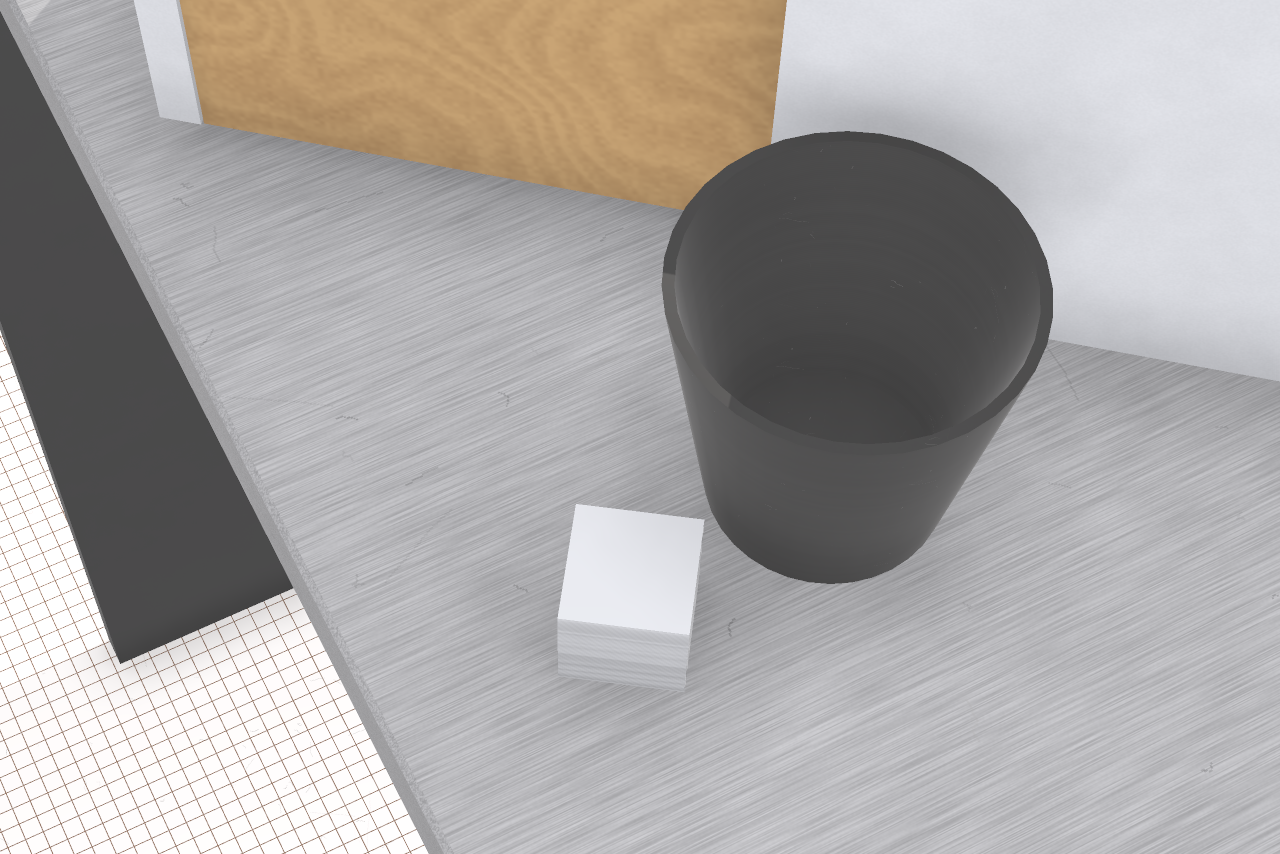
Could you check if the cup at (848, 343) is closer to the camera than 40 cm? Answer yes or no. No
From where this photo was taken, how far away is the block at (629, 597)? 60.4 cm
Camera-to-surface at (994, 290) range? 61.2 cm
